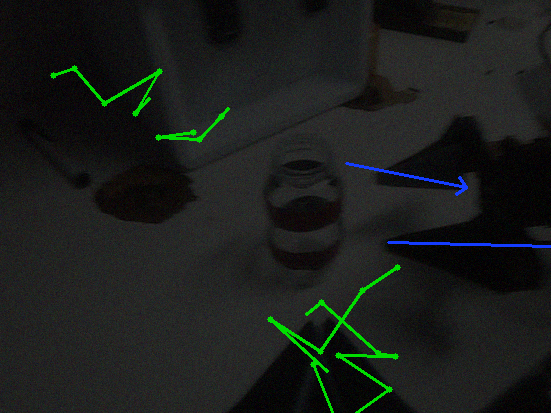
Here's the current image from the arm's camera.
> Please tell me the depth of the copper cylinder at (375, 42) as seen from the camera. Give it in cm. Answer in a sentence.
The distance between the lens and the copper cylinder at (375, 42) is 64.0 centimetres.
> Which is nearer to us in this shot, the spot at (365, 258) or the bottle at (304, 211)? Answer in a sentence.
Of the spot at (365, 258) and the bottle at (304, 211), the shallower in depth is the bottle at (304, 211).
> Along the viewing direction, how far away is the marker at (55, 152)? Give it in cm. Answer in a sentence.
The distance between the lens and the marker at (55, 152) is 61.0 centimetres.
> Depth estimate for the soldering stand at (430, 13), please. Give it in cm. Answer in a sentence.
From the lens, the soldering stand at (430, 13) is about 75.2 centimetres away.
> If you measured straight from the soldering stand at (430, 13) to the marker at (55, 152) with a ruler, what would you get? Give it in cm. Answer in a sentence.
The distance of the soldering stand at (430, 13) from the marker at (55, 152) is about 53.6 centimetres.
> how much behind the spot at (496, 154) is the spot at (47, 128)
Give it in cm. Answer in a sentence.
From the camera, the spot at (47, 128) is more distant than the spot at (496, 154) by 27.4 centimetres.
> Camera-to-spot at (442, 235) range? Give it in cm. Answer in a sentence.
The spot at (442, 235) appears at a camera distance of 34.5 centimetres.
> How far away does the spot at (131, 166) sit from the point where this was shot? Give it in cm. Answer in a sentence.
The camera sees the spot at (131, 166) at a depth of 59.7 centimetres.
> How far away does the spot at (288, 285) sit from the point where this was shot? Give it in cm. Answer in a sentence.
The camera depth at the spot at (288, 285) is 46.1 centimetres.
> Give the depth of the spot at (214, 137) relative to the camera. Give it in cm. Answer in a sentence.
Looking through the camera, the spot at (214, 137) is about 58.3 centimetres away.
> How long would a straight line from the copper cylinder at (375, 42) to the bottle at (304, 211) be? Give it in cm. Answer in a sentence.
The distance from the copper cylinder at (375, 42) to the bottle at (304, 211) is 34.1 centimetres.
